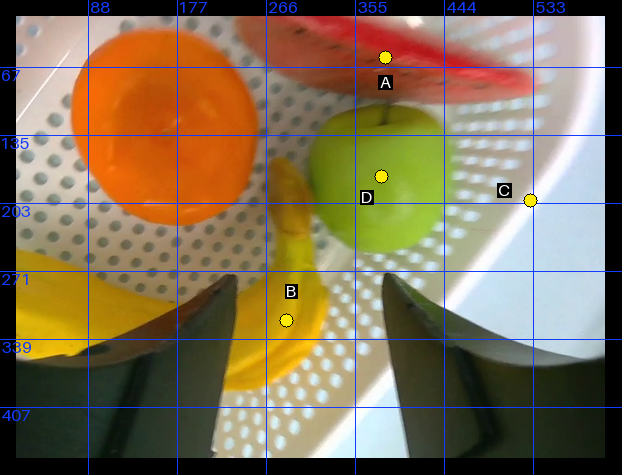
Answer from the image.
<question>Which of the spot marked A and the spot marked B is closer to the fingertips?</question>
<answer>the spot marked B</answer>
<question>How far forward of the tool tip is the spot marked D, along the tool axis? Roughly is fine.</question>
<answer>about 0.05 metres</answer>
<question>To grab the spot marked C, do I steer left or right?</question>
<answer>right</answer>
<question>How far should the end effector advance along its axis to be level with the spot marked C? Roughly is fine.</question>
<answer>about 0.04 metres</answer>
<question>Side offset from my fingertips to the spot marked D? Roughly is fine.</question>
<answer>right by 0.04 metres</answer>
